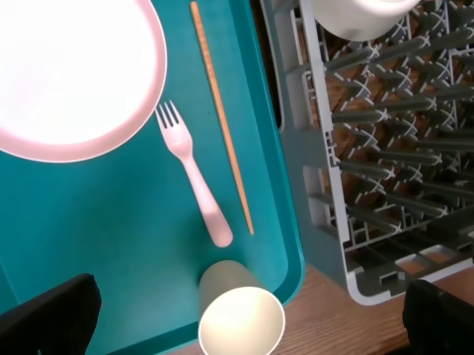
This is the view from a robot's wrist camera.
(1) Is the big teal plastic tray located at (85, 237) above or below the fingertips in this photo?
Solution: Above.
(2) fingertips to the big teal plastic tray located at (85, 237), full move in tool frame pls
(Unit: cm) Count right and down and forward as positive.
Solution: (-16.2, 11.6, 18.1)
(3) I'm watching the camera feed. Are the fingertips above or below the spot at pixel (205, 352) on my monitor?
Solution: Above.
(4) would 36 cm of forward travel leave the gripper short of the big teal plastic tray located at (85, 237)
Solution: No.
